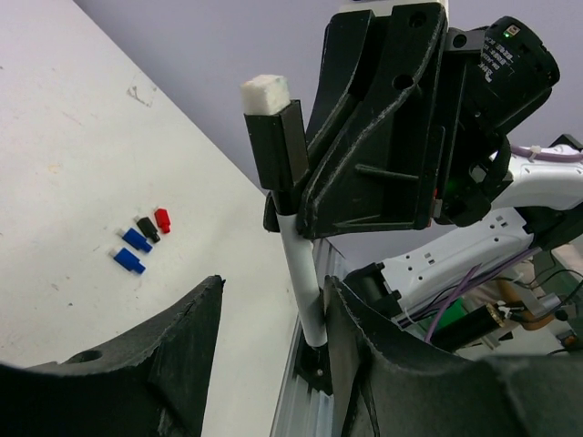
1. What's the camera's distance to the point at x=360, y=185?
14.1 cm
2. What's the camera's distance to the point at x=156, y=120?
61.4 cm
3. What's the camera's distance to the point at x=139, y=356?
6.9 cm
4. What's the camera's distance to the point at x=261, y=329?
49.0 cm
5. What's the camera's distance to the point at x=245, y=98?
9.9 cm
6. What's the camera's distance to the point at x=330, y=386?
49.3 cm
